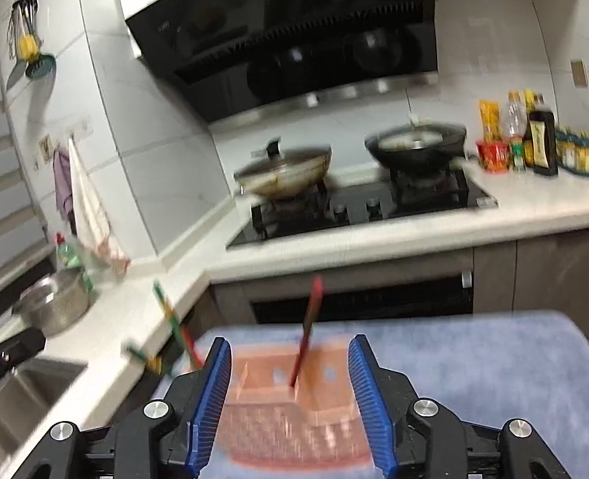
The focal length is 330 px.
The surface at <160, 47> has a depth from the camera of 0.842 m.
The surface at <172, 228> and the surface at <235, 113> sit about 0.515 m from each other.
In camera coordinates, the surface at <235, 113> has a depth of 1.177 m.
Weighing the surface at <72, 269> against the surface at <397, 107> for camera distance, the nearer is the surface at <72, 269>.
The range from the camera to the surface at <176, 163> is 1.032 m.
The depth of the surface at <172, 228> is 0.967 m.
